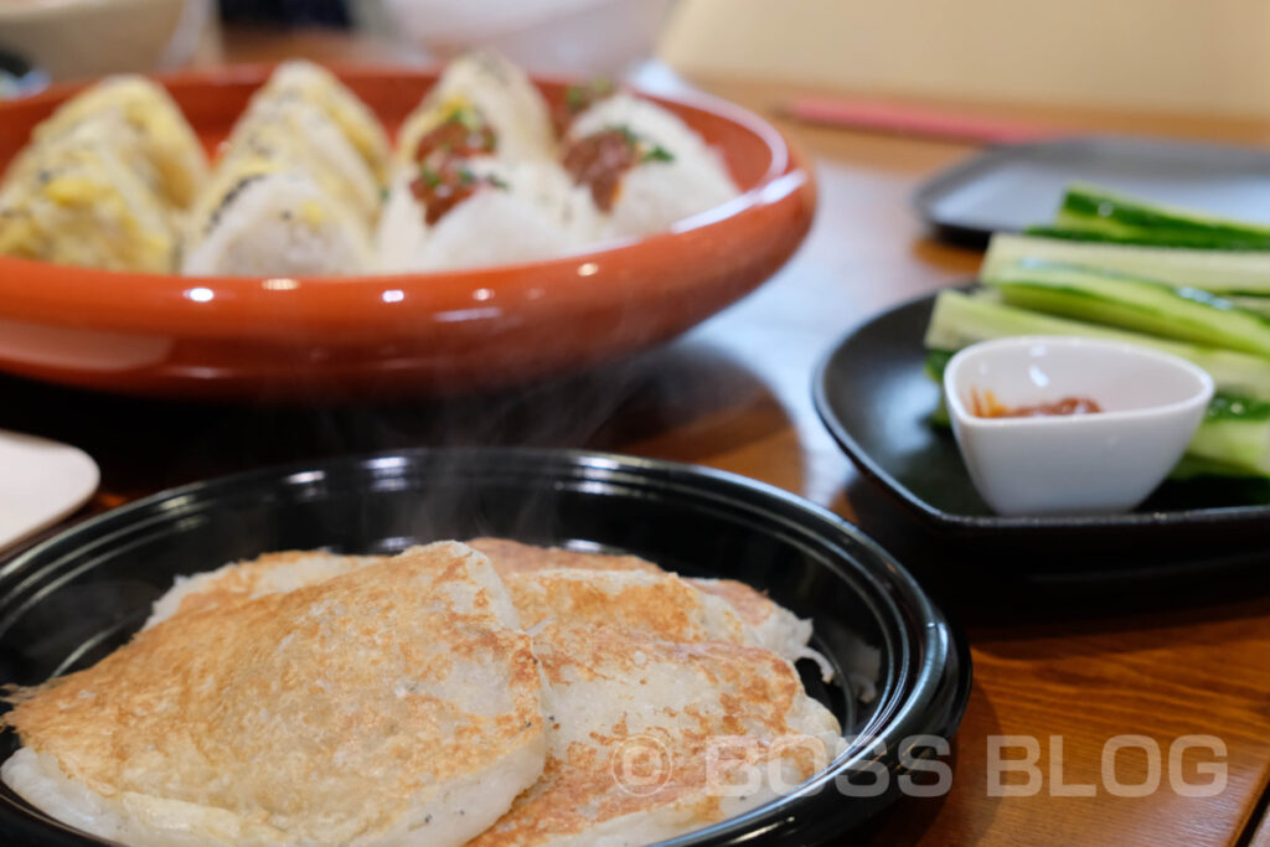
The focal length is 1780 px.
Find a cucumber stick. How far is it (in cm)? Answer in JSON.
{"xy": [1139, 239], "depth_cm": 63.8}
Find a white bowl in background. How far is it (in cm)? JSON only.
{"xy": [1080, 439], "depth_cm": 50.1}
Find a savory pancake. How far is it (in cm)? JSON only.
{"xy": [732, 592], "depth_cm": 47.1}
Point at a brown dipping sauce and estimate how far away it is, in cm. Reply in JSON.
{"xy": [1030, 412], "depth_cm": 53.6}
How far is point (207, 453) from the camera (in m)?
0.593
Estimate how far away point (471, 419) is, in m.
0.607
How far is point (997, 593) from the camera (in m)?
0.503
